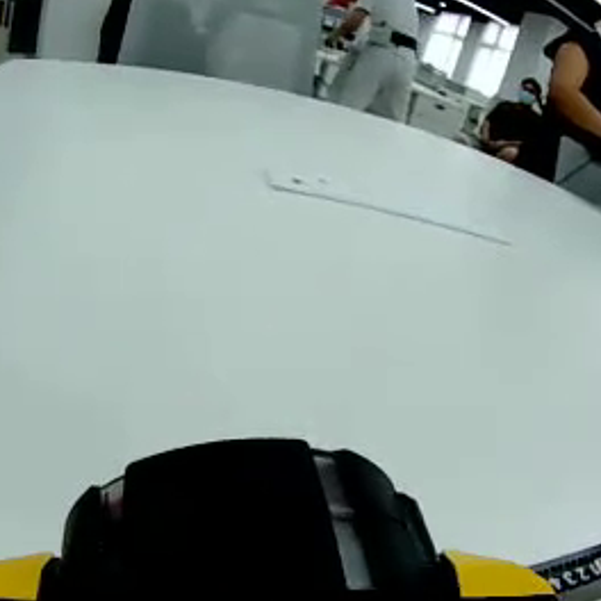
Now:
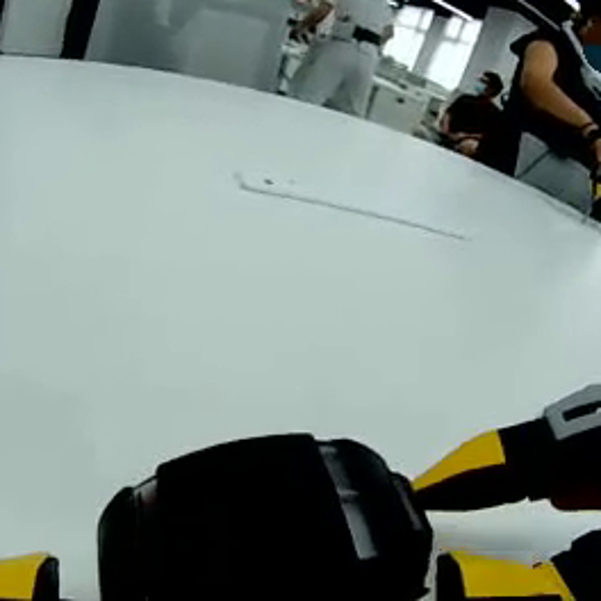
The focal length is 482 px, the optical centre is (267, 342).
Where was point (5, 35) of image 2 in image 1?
[43, 42]
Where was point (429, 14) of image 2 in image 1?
[466, 21]
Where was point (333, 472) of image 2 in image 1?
[327, 485]
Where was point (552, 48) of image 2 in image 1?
[581, 52]
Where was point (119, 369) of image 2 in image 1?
[129, 368]
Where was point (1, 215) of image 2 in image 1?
[21, 212]
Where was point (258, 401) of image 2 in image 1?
[274, 404]
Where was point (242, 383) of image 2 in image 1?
[259, 385]
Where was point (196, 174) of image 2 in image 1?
[225, 174]
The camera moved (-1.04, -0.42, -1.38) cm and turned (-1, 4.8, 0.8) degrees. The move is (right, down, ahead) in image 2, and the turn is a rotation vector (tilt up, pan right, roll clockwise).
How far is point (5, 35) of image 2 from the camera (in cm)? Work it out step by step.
Same point in image 1: (43, 42)
Lens distortion: too large to triangulate
Estimated depth ≈ 308.4 cm
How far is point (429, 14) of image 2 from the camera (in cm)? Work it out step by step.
Same point in image 1: (466, 21)
Lens distortion: too large to triangulate
Estimated depth ≈ 524.7 cm
